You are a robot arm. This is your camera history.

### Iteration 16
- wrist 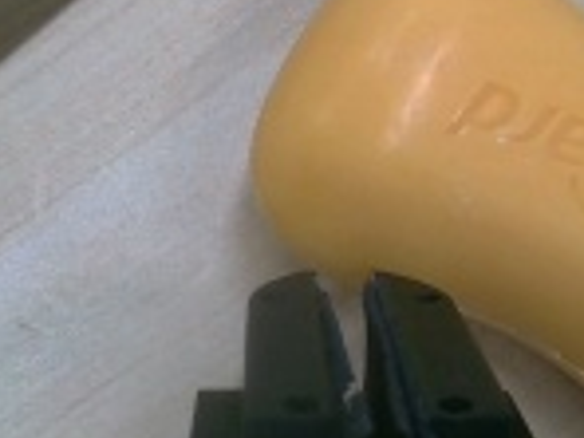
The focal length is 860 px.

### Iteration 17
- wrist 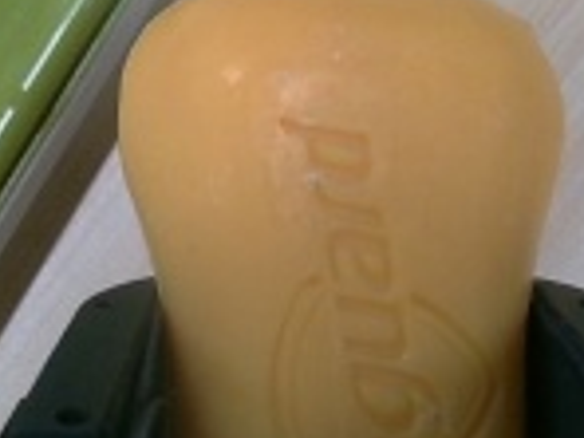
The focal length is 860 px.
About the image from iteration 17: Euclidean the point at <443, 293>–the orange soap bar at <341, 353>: 1.1 cm
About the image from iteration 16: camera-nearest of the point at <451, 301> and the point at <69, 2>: the point at <451, 301>
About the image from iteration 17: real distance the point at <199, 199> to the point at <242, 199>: 0.4 cm
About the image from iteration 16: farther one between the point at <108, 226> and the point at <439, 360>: the point at <108, 226>
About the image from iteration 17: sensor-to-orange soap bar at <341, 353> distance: 8.0 cm
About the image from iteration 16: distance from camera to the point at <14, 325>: 11.6 cm
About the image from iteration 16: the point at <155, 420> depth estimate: 11.7 cm
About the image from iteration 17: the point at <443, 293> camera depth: 8.1 cm
